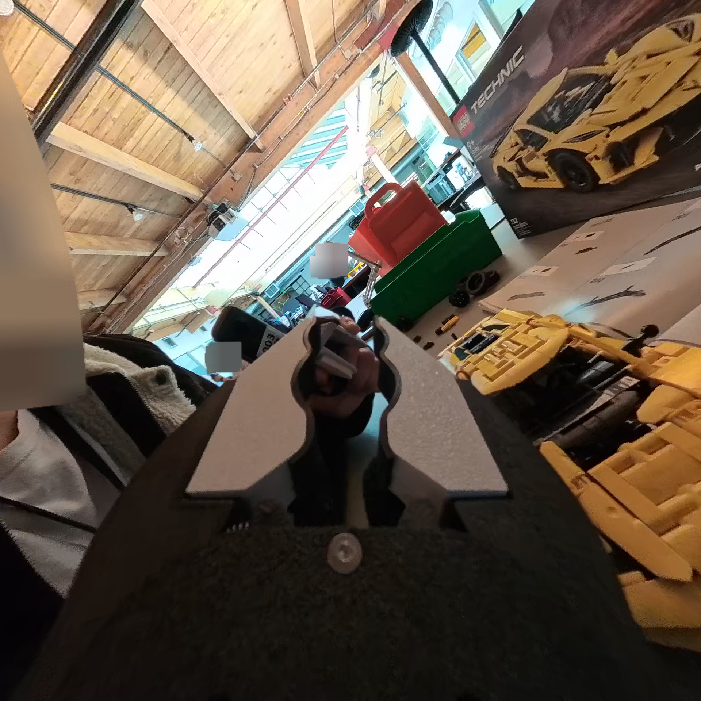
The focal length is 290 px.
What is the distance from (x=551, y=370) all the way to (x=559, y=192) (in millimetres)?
392

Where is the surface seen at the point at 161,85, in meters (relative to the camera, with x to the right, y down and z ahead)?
(-1.926, -2.701, 3.003)

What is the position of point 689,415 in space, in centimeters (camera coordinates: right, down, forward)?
(14.7, 2.8, 12.7)

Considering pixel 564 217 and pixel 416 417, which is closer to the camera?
pixel 416 417

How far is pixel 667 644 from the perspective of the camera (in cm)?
10.8

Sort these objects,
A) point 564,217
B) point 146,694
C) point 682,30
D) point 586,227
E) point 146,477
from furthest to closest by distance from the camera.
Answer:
1. point 564,217
2. point 586,227
3. point 682,30
4. point 146,477
5. point 146,694

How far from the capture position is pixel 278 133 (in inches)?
186.71

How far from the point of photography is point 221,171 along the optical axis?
488.5 cm

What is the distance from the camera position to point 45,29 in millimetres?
2028

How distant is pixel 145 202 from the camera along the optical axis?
13.912ft

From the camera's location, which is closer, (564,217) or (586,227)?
(586,227)

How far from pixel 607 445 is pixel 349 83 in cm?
605.8

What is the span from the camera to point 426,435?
2.97 inches

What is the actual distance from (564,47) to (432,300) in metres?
0.391

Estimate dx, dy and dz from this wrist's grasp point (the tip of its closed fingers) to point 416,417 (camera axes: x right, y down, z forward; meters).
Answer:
(0.019, 0.033, -0.072)

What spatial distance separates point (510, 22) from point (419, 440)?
6701 mm

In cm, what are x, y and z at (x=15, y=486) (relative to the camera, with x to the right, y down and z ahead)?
(-25.2, 10.2, 22.1)

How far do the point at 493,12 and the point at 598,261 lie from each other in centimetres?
654.4

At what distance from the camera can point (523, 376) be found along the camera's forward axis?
0.600ft

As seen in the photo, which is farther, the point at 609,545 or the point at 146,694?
the point at 609,545

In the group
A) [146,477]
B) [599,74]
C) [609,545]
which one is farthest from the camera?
[599,74]

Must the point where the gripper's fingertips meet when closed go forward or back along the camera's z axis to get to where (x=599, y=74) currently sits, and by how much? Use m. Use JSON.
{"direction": "forward", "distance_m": 0.164}

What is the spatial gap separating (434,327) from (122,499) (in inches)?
21.11

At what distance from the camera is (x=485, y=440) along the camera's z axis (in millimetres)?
74

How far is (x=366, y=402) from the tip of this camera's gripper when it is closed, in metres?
0.223

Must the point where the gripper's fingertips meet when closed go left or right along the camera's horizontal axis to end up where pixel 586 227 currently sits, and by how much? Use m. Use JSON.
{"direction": "right", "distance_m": 0.334}

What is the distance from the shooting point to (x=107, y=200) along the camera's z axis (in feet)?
12.165
